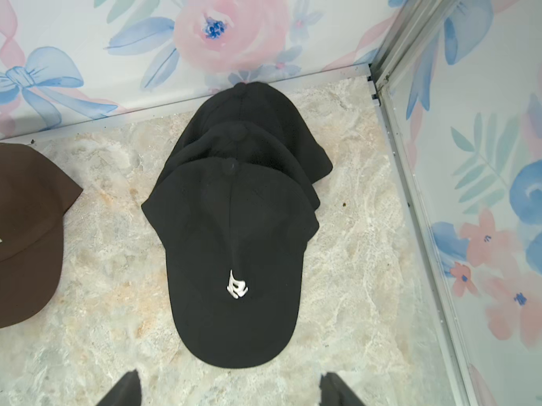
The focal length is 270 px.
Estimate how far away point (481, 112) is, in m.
0.294
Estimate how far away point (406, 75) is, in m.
0.396
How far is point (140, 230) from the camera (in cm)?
38.0
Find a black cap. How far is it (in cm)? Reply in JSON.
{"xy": [228, 212], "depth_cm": 24.5}
